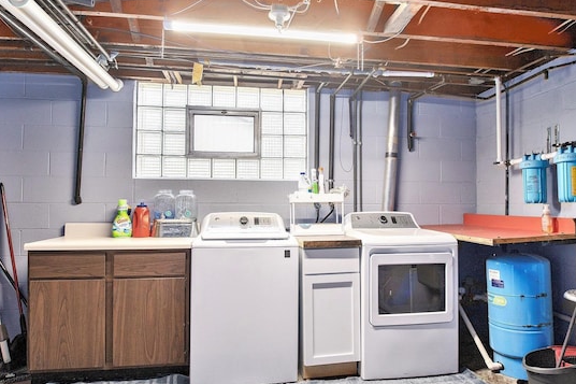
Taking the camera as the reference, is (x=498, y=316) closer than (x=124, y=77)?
Yes

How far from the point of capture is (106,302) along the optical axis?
2765mm

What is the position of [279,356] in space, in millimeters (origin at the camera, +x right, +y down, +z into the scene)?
(-52, 1099, 2743)

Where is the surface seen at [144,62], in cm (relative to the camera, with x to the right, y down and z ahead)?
(-112, -101, 328)

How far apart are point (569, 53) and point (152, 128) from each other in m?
3.28

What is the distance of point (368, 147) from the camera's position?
3761 mm

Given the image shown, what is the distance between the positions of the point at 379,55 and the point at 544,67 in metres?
1.31

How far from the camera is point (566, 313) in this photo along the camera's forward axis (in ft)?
9.24

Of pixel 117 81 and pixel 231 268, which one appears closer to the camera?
pixel 231 268

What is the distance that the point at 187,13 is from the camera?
2.49 metres

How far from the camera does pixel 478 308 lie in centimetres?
361

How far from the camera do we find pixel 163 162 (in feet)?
11.8

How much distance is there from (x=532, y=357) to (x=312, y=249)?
154cm

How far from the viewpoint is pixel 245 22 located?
2524 millimetres

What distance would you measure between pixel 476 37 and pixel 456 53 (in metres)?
0.44

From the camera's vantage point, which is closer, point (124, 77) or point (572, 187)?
point (572, 187)

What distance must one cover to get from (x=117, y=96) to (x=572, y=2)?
3.33 meters

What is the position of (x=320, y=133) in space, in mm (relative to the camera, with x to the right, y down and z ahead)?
(302, -529, 3731)

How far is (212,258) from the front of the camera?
8.90 ft

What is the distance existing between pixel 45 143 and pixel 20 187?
0.40m

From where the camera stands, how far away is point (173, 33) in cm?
287
